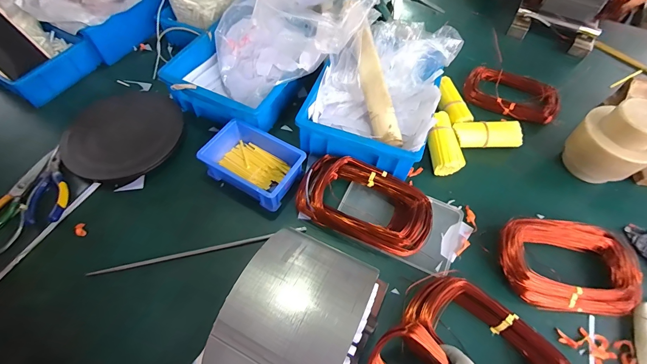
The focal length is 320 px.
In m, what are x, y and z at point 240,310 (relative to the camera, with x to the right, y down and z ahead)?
(-0.065, 0.101, 0.252)

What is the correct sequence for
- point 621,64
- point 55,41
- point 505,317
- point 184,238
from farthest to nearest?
point 621,64 → point 55,41 → point 184,238 → point 505,317

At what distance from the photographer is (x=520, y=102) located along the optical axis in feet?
2.071

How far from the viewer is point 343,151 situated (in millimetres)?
521

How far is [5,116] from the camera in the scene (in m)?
0.596

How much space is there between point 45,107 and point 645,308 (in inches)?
40.35

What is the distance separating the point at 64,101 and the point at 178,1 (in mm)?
297

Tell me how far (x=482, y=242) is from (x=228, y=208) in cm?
40.1

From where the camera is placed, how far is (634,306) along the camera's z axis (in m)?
0.430

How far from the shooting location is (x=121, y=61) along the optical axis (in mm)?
676

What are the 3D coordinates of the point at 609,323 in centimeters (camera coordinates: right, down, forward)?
(38.5, 19.1, 43.2)

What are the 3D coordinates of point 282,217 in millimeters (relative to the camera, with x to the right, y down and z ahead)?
(-65, 56, 512)

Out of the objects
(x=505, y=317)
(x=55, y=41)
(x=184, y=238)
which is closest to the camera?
(x=505, y=317)

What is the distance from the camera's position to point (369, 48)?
0.558 m

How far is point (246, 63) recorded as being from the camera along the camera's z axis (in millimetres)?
580

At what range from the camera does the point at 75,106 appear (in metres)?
0.628

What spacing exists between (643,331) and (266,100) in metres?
0.609

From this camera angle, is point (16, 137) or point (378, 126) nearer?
point (378, 126)

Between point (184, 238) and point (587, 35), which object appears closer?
point (184, 238)

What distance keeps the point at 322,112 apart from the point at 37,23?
574mm

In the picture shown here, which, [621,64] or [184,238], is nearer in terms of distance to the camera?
[184,238]

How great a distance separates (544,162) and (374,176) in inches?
13.19

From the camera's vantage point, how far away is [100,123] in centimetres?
55.2
